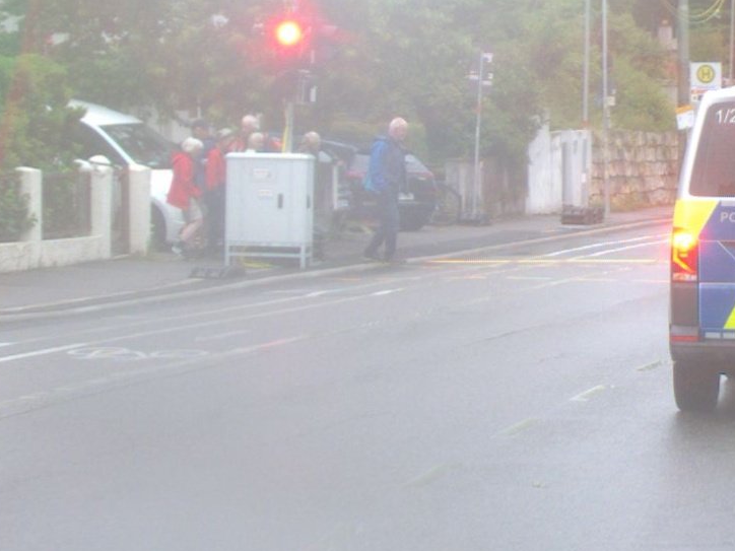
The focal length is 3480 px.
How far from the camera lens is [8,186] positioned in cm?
3745

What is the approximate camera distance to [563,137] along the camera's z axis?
64.4 meters

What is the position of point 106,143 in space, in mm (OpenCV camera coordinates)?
(-3045, -1525, 40773)

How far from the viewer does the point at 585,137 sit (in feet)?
218

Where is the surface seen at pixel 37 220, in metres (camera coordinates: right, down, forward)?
(-3.57, -0.59, 37.87)

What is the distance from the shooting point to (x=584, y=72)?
73442 mm

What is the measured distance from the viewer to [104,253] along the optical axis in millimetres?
39760

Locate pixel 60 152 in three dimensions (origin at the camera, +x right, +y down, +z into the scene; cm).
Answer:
(-346, -138, 3944)

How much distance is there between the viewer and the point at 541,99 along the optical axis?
6206 cm

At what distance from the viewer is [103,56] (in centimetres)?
4862

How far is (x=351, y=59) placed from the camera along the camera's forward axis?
1650 inches

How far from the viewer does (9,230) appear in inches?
1478
